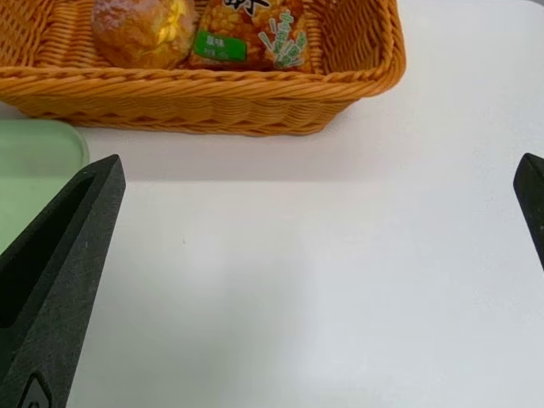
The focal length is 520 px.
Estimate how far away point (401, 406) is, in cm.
29.2
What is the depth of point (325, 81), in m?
0.300
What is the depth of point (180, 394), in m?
0.288
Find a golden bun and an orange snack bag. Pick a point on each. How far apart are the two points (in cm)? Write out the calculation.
Golden bun: pixel (142, 16), depth: about 35.1 cm
Orange snack bag: pixel (257, 9), depth: about 34.2 cm
Difference in the image plane: about 7.9 cm
Depth difference = 35.1 - 34.2 = 0.9 cm
Total distance = sqrt(difference in the image plane^2 + depth difference^2) = sqrt(7.9^2 + 0.9^2) = 8.0 cm
